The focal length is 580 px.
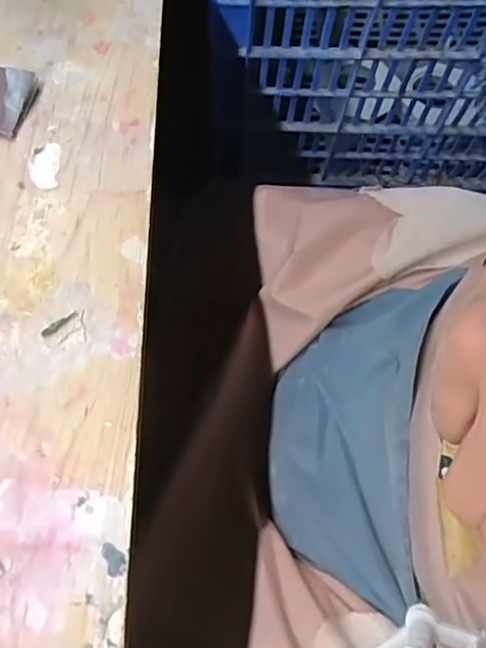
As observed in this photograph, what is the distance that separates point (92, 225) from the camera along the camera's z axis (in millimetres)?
328

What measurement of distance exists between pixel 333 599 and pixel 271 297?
0.211 meters

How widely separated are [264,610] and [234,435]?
0.386 ft

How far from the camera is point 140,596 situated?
401 mm

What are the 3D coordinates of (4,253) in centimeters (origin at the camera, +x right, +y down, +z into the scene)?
(-13.7, -4.0, 32.0)

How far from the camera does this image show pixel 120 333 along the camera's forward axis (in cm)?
30.9

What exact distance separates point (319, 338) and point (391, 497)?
0.138 meters

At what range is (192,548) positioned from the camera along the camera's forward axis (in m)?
0.426

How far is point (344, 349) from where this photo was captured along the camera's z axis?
45.7 centimetres

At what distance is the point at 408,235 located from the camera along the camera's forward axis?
483 millimetres

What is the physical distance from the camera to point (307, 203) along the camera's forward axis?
0.496m

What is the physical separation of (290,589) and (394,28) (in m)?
0.483

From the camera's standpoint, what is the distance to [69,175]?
33.9cm

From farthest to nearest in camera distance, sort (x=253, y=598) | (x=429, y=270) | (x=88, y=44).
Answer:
(x=429, y=270)
(x=253, y=598)
(x=88, y=44)

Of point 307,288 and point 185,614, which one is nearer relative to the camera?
point 185,614

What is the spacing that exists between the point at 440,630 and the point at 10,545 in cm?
17.8

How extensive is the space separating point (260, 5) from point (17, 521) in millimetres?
462

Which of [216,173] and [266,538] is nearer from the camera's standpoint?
[266,538]

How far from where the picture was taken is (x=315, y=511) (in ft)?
1.404

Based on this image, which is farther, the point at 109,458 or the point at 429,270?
the point at 429,270

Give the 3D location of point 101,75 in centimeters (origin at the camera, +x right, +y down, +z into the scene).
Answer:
(-9.4, -16.7, 36.3)

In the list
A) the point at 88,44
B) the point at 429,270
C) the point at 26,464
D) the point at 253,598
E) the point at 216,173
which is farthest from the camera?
the point at 216,173

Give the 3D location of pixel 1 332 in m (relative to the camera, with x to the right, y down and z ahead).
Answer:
(-0.130, 0.004, 0.305)
